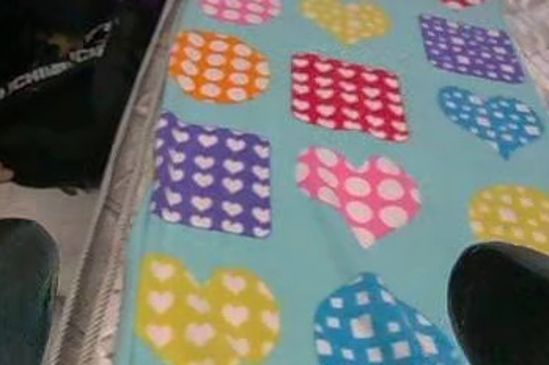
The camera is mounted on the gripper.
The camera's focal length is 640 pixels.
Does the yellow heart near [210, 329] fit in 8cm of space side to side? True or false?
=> False.
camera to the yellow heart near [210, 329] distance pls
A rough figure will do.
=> 49cm.
